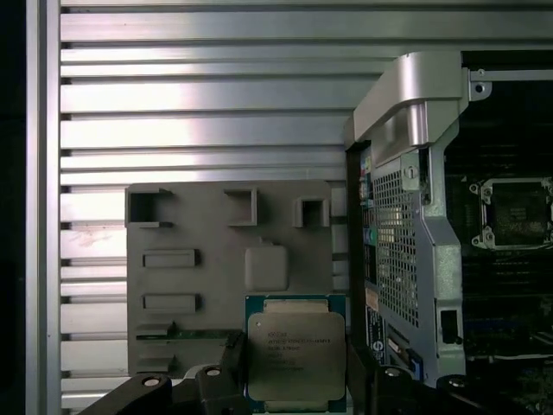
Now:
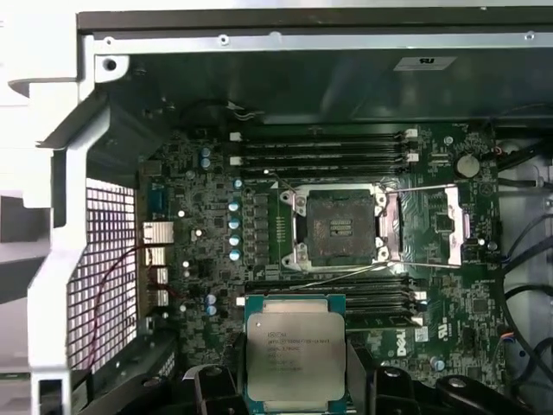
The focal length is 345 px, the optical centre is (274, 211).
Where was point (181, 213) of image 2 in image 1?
hidden
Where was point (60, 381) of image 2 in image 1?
[455, 311]
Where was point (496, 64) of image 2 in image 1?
out of view
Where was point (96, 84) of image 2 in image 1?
[469, 102]
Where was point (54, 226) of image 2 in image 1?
[423, 203]
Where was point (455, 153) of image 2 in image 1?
out of view
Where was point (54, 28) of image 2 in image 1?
[445, 62]
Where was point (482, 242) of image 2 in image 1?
out of view
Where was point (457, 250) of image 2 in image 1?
out of view
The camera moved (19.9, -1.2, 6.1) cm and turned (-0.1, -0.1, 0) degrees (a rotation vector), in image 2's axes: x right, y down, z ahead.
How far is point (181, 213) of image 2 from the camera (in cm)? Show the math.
Same point in image 1: hidden, so can't triangulate
Depth by eye ≈ 29.1 cm
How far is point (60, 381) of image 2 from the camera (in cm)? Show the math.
Same point in image 1: (455, 311)
Lens distortion: small
With the camera's turn undone = (455, 311) rotated by (0.1, 0.1, 0) degrees = (456, 310)
Disparity in x = 456 - 60 = 396 px
Pixels from centre = 456 - 274 = 182 px
Depth = (focal length · move right - pixels from centre · move ahead) / disparity = (345 · 19.9 - 182 · 6.1) / 396 = (6865.5 - 1110.2) / 396 = 5755.3 / 396 = 14.5 cm
